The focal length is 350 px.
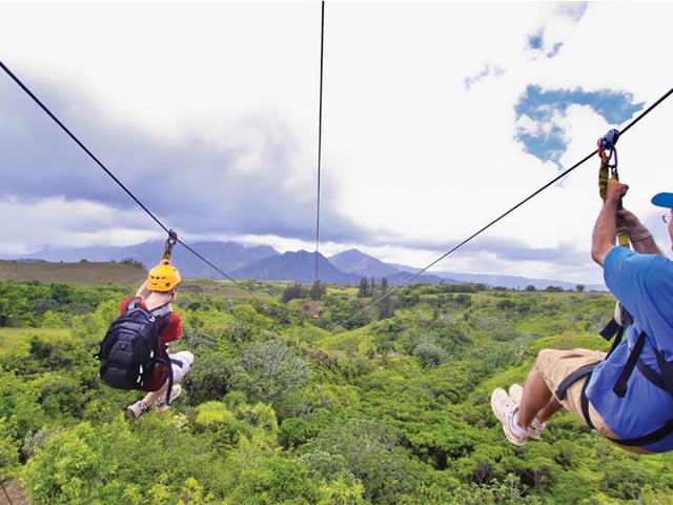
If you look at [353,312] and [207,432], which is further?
[353,312]

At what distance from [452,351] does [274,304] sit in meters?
33.8

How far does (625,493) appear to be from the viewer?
65.8ft

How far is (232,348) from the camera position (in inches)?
1388

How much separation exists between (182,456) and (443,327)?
5423cm

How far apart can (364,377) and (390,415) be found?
35.8 feet

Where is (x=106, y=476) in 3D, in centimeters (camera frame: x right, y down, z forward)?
(-802, 784, 1237)

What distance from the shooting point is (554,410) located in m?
2.37

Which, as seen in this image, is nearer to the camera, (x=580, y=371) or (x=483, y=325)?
(x=580, y=371)

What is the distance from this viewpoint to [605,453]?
23112mm

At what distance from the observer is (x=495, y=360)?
4767 cm

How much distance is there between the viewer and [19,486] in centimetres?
1284

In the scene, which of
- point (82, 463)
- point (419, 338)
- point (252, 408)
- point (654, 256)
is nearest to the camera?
point (654, 256)

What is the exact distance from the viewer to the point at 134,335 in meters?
2.89

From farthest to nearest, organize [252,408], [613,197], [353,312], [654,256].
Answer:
1. [353,312]
2. [252,408]
3. [613,197]
4. [654,256]

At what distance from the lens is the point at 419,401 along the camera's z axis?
33.9m

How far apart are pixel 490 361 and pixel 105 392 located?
146 ft

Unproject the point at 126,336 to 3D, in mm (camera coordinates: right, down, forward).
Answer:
(-1712, 689, 2889)

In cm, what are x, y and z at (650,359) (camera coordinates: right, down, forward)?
(138, 47, 149)

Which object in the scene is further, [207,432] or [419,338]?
[419,338]

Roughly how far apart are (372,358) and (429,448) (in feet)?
77.3

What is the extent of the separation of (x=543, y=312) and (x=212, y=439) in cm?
6645

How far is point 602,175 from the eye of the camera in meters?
1.91
